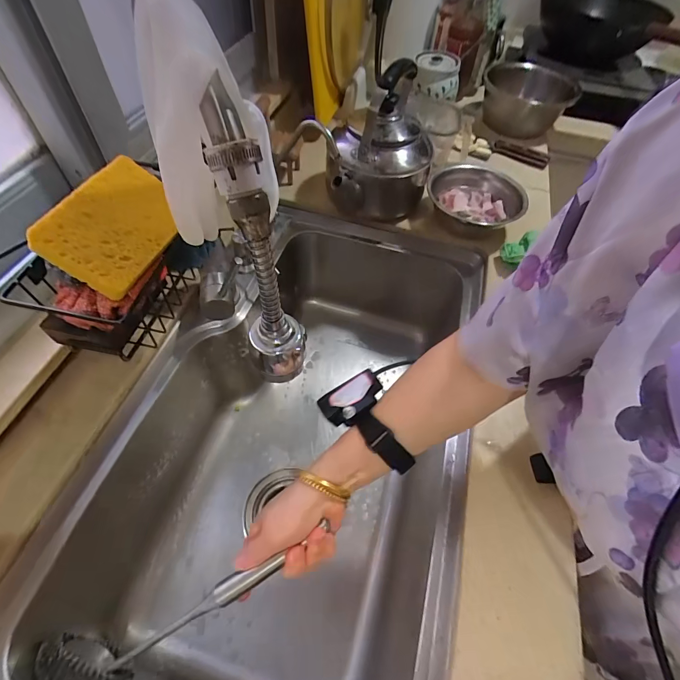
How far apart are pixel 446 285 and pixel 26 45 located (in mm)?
617

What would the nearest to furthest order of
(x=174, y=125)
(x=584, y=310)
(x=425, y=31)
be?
(x=174, y=125) → (x=584, y=310) → (x=425, y=31)

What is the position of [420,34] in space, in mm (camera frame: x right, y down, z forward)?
(198, -748, 904)

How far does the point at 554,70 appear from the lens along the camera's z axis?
846mm

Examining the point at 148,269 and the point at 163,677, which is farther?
the point at 163,677

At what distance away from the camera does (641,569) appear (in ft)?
0.708

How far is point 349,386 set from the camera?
38.2 cm

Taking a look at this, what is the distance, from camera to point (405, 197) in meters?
0.625

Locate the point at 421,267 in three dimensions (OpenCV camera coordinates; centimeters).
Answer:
(15.0, -13.3, 68.2)

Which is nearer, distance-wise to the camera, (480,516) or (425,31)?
(480,516)

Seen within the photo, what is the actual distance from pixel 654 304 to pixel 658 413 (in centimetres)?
6.0

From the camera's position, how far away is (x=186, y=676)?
0.450 metres

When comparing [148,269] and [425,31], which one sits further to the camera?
[425,31]

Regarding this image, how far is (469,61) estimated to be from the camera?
871 millimetres

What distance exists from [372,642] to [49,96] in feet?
2.434

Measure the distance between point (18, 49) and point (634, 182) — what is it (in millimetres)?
506

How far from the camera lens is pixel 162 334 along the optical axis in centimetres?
49.3

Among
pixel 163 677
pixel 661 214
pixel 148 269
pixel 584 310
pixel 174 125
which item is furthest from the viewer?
pixel 163 677

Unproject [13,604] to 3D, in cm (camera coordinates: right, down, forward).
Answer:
(-32.3, 26.2, 36.5)

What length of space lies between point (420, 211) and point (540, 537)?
0.517m

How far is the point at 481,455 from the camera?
1.413 ft

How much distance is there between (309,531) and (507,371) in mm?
230

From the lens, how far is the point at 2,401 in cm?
34.7
